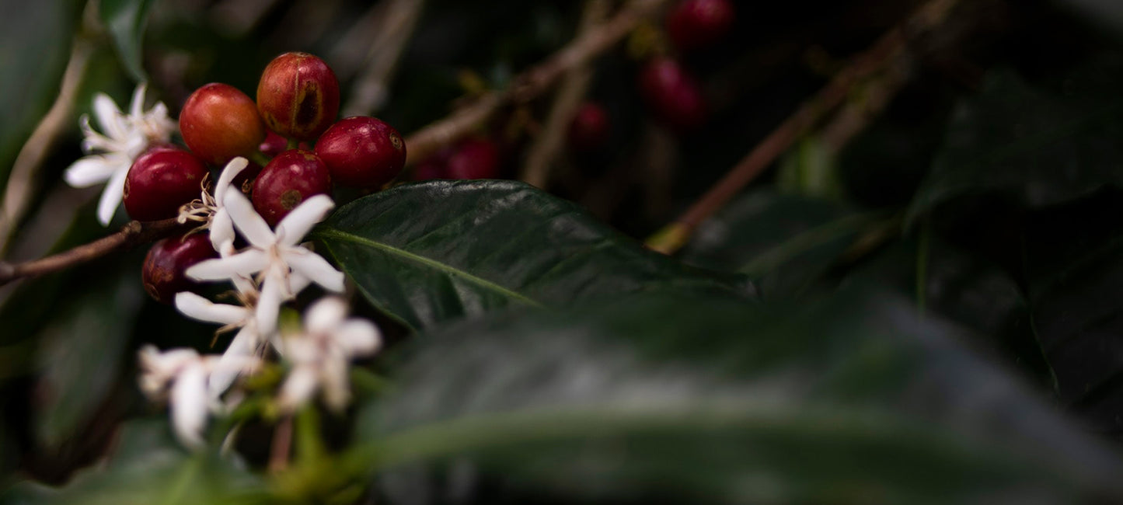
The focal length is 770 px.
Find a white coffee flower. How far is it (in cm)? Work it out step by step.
Location: (273, 256)
Endpoints: (188, 276), (333, 206)
Size in pixels = √((333 − 188)² + (276 − 206)²) = 161 px
Real size ≈ 2.5 cm
Depth = focal length × real size ÷ size in pixels = 770 × 2.5 ÷ 161 = 12.0 cm
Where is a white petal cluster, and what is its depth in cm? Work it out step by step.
Location: (117, 146)
Endpoints: (98, 220), (144, 85)
Size in pixels = √((144 − 98)² + (220 − 85)²) = 143 px
Real size ≈ 2.9 cm
Depth = focal length × real size ÷ size in pixels = 770 × 2.9 ÷ 143 = 15.6 cm
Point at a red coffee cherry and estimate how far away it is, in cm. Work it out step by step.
Location: (362, 151)
Endpoints: (315, 145), (404, 158)
Size in pixels = √((404 − 315)² + (158 − 145)²) = 90 px
Real size ≈ 1.6 cm
Depth = focal length × real size ÷ size in pixels = 770 × 1.6 ÷ 90 = 13.7 cm
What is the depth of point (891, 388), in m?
0.08
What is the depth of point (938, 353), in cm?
8.3
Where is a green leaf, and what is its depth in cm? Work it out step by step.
Location: (491, 252)
Endpoints: (312, 235), (740, 278)
Size in pixels = √((740 − 312)² + (278 − 235)²) = 430 px
Real size ≈ 6.8 cm
Depth = focal length × real size ÷ size in pixels = 770 × 6.8 ÷ 430 = 12.2 cm
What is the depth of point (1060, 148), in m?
0.17
